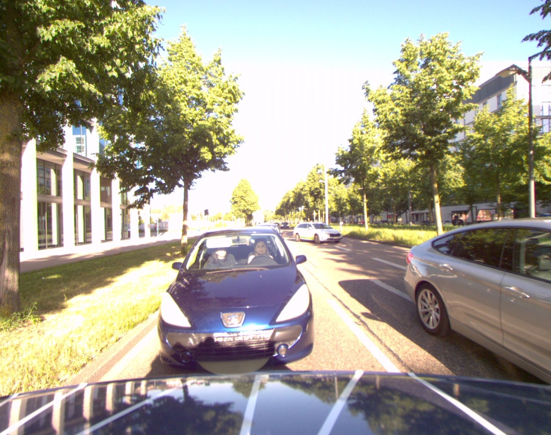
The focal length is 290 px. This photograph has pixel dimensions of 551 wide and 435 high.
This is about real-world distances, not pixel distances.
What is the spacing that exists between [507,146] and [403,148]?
17.0 metres

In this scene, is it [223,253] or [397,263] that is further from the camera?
[397,263]

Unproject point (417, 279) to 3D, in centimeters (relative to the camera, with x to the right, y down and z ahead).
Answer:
(195, 85, 416)

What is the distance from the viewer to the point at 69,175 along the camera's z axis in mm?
21467

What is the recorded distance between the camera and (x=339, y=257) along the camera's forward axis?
1317 cm

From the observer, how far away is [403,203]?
63.5 meters

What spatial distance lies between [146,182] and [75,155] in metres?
14.0

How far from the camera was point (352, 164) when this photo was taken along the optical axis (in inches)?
964

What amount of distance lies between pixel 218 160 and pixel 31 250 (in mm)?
13704

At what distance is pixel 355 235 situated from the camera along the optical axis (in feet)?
78.2

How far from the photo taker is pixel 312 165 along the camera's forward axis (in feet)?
148

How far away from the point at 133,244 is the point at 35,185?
871 centimetres

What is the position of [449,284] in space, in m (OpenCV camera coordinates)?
(1.97, 0.76, 3.45)

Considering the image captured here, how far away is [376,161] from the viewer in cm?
2469

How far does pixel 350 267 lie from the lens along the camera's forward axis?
10.3 m

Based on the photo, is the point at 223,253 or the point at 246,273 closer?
the point at 223,253

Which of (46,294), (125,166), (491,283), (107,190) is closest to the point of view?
(491,283)

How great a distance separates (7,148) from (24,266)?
36.7ft

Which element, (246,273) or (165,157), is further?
(165,157)

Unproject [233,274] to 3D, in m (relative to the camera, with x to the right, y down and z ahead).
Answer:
(-0.63, 0.83, 4.24)

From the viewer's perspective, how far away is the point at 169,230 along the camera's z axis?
55033 millimetres

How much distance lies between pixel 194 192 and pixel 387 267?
9.47 meters

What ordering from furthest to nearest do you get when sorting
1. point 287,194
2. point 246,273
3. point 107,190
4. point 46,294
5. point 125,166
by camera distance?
1. point 287,194
2. point 107,190
3. point 125,166
4. point 46,294
5. point 246,273
